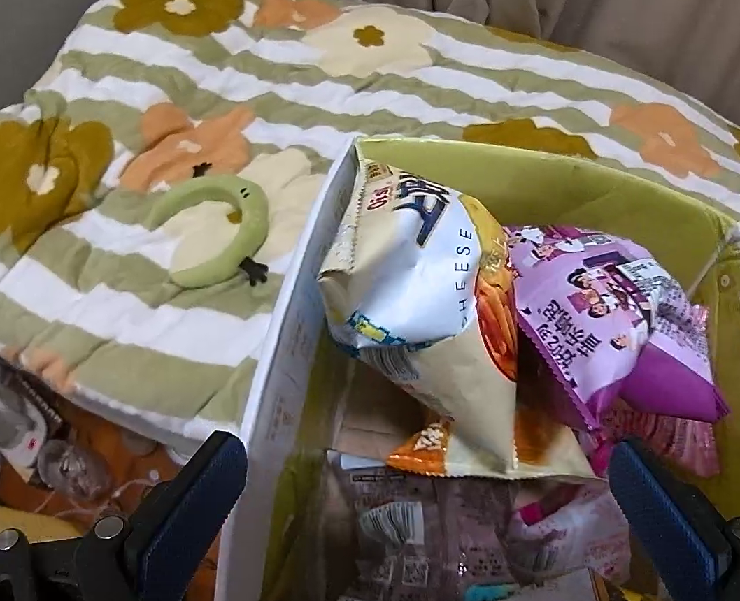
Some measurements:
- I want to know how far the spot at pixel (x=339, y=455) is from the camera. (Unit: cm) A rough figure will do. Tell me briefly.
- The camera is 24 cm from the spot at pixel (x=339, y=455).
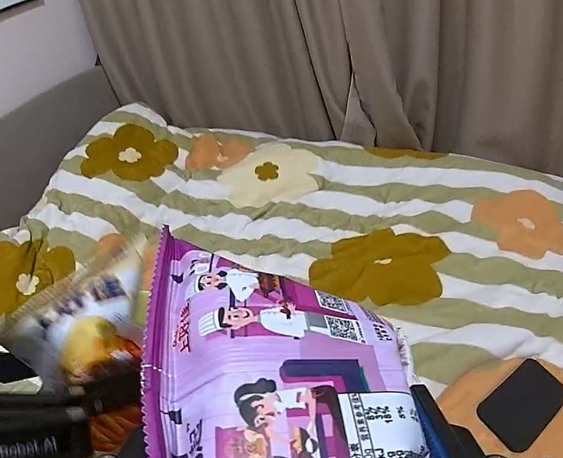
- I want to know how far the spot at pixel (x=392, y=441) is from the camera. (Unit: cm) A rough figure will do. Tell me briefly.
- The camera is 8 cm from the spot at pixel (x=392, y=441).
